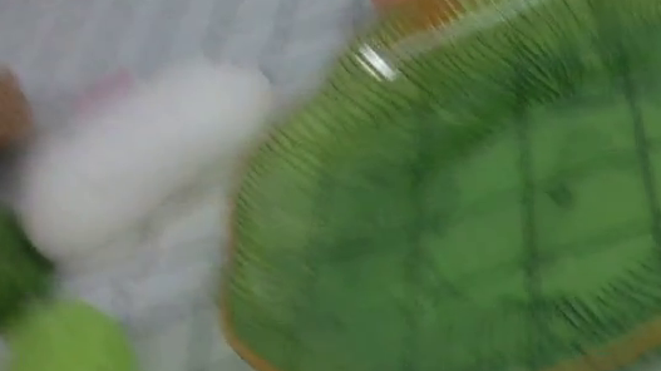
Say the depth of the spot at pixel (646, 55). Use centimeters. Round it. 45 cm
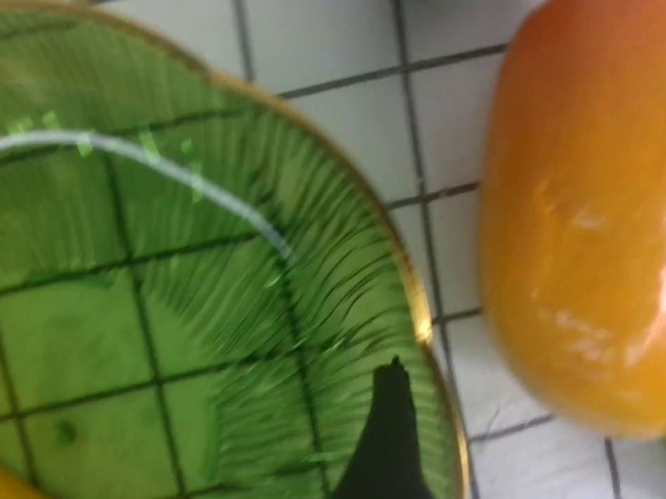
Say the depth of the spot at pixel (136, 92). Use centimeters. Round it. 19 cm
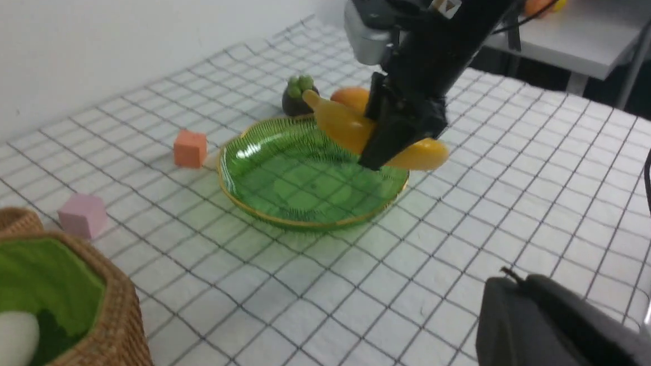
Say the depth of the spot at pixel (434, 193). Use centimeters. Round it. 69 cm
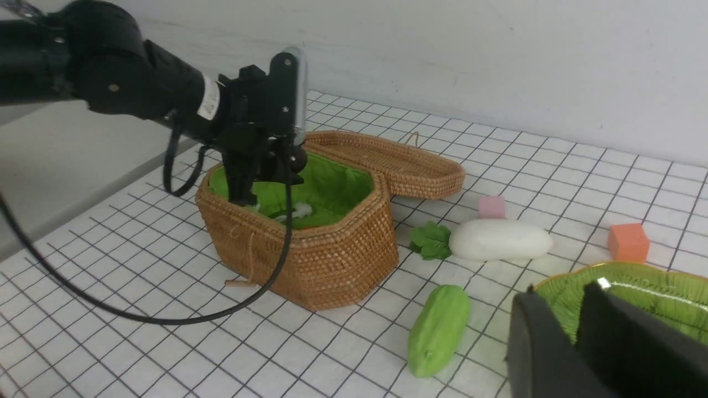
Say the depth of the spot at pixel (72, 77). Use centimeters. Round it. 36 cm
